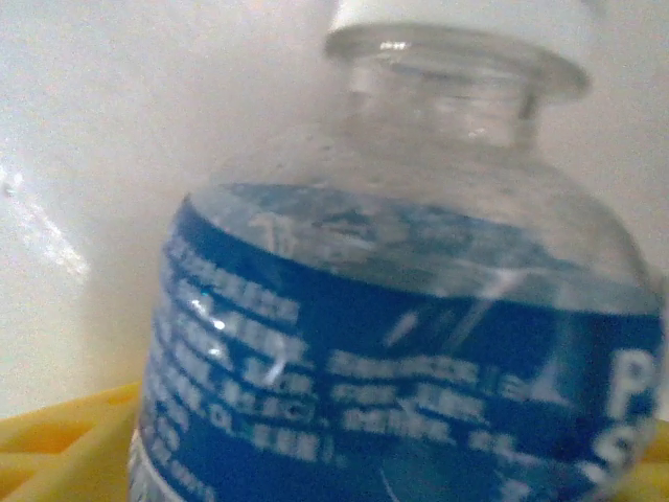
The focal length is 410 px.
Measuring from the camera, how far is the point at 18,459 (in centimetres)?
6.0

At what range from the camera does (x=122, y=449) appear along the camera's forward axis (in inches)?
2.61

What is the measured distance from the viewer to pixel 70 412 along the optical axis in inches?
2.87

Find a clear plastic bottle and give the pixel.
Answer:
[408, 346]

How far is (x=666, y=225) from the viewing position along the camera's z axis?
11.3 centimetres

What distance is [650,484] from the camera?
0.181 ft
